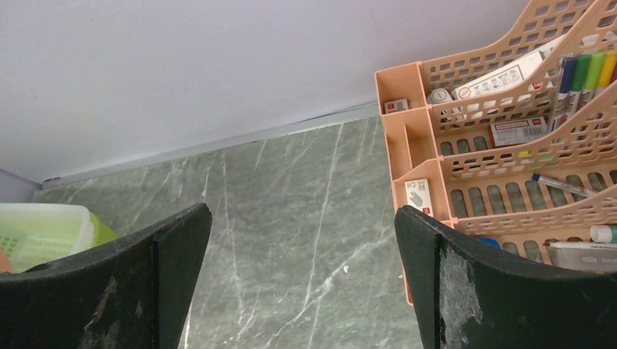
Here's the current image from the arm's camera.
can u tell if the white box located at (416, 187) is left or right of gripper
Right.

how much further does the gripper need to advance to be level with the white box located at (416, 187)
About 180 millimeters.

